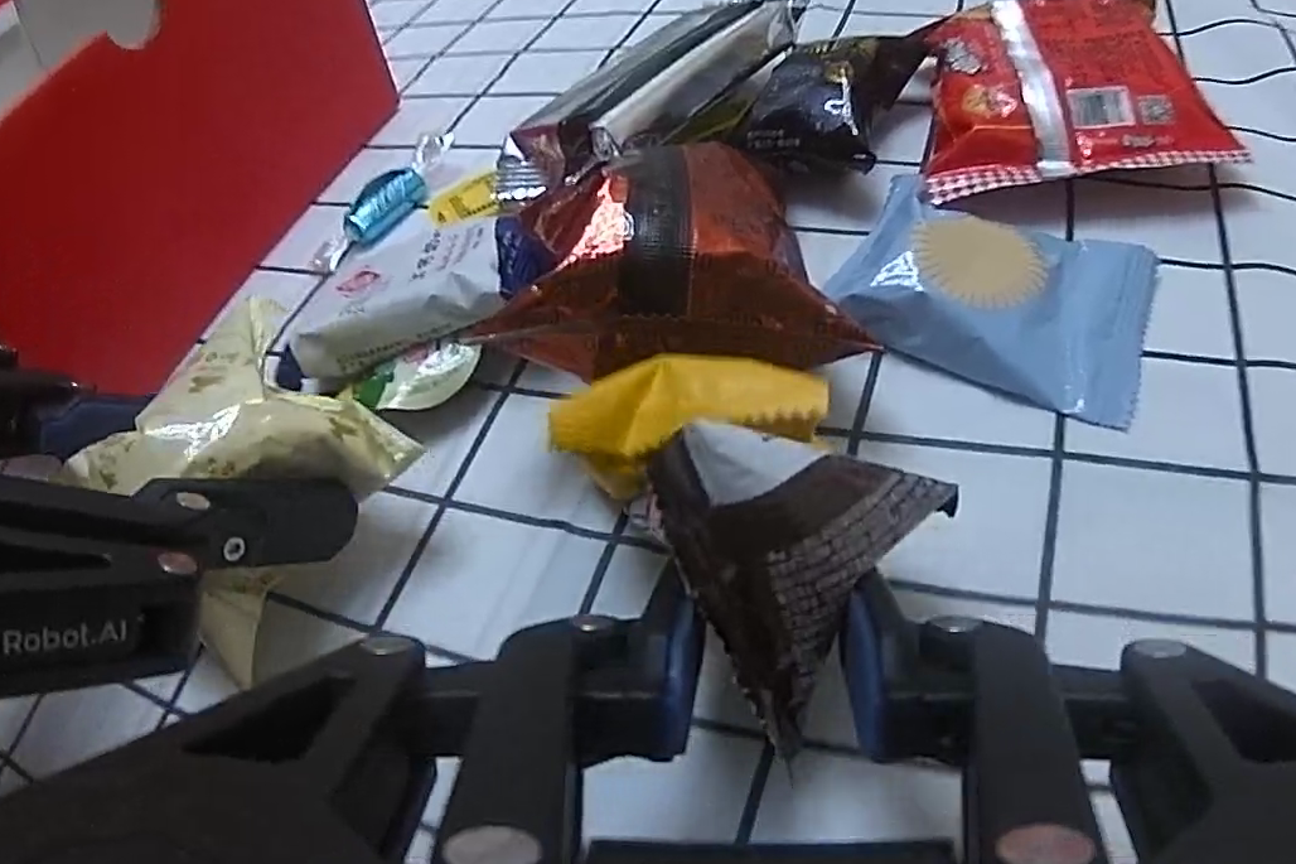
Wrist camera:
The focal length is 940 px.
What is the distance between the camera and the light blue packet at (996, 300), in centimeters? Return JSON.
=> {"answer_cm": 22.5}
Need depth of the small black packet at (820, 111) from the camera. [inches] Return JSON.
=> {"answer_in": 10.9}
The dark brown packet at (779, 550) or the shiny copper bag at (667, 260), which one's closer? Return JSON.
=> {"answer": "dark brown packet"}
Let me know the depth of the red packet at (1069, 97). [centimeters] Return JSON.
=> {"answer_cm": 27.2}
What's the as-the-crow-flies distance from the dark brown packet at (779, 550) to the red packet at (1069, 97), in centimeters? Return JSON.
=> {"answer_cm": 20.2}
